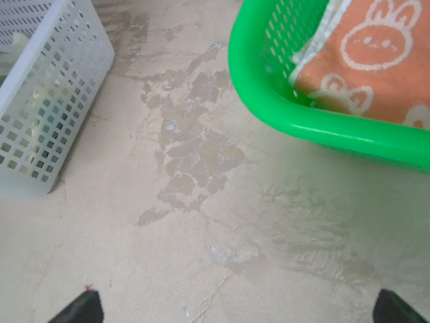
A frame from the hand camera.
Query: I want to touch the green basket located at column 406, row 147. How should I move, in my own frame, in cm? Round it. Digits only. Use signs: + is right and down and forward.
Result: (7, -3, 5)
